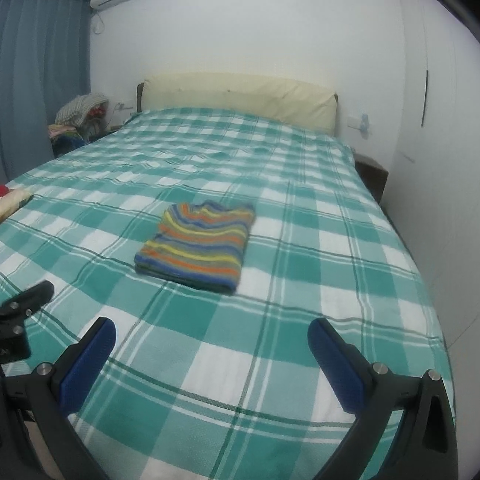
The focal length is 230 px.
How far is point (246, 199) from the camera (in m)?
0.597
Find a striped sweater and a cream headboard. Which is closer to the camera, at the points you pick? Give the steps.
Striped sweater: at (198, 245), depth ≈ 44.9 cm
Cream headboard: at (294, 102), depth ≈ 128.3 cm
Comparison: 44.9 < 128.3
Closer: striped sweater
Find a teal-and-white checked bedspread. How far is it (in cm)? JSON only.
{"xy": [212, 385], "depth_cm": 24.8}
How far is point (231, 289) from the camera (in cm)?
36.8
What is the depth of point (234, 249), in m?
0.442
